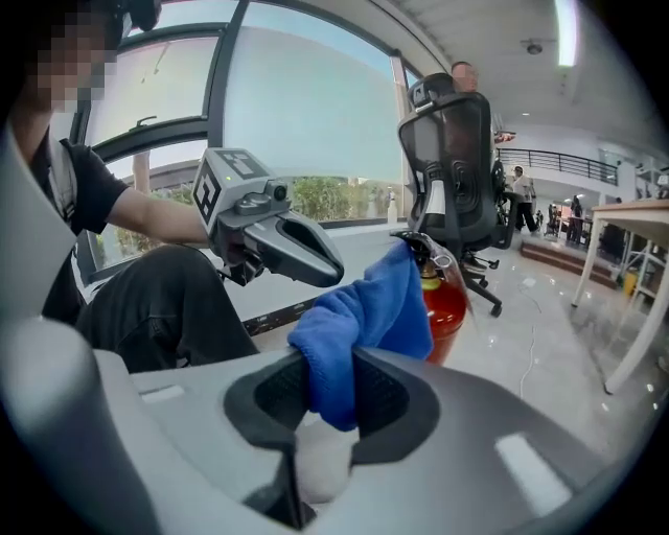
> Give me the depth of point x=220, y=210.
The depth of point x=220, y=210 is 12.4cm.
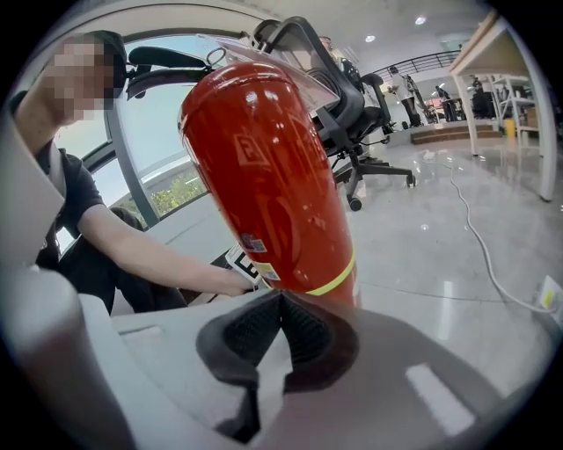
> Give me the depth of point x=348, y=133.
The depth of point x=348, y=133 is 49.9cm.
